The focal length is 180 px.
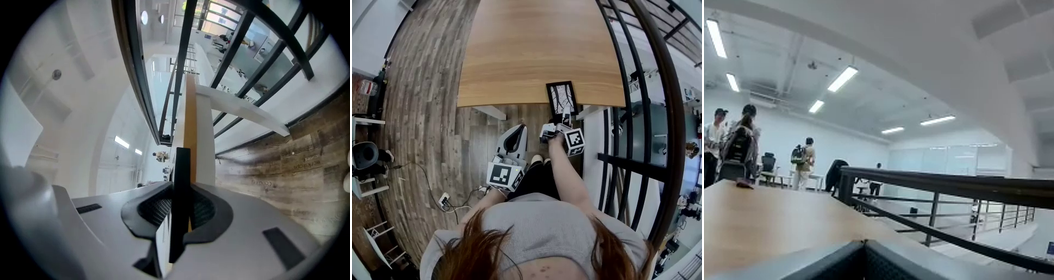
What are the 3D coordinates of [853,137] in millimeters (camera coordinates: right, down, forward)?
(-977, -99, 6830)

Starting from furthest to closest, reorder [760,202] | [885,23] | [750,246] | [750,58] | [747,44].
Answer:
[750,58]
[747,44]
[885,23]
[760,202]
[750,246]

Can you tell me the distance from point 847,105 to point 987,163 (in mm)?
5213

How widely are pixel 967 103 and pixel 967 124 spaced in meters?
3.477

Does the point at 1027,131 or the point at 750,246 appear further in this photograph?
the point at 1027,131

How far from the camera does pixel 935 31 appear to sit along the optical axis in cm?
238.9

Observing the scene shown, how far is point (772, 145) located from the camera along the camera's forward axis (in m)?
5.632

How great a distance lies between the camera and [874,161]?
275.16 inches

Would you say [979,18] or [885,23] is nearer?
[885,23]

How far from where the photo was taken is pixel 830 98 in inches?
240.35

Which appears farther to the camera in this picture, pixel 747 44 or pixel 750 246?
pixel 747 44

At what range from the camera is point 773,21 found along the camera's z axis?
139.5 cm

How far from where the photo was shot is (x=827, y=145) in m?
6.438

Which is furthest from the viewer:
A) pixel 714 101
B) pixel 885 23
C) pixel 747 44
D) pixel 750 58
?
pixel 714 101

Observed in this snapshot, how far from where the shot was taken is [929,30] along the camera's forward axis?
7.616 ft

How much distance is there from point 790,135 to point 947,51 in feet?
18.050

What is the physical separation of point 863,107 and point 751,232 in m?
6.229

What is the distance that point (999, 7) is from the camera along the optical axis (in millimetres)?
2389

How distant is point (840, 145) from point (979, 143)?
488.1 cm

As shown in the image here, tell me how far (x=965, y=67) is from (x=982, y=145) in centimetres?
368.2

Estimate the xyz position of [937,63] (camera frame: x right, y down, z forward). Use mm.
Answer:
(823, -1060, 2382)

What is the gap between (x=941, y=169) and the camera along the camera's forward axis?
5.906 m

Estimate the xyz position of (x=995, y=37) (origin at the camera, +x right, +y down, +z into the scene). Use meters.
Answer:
(2.322, -2.052, 3.060)
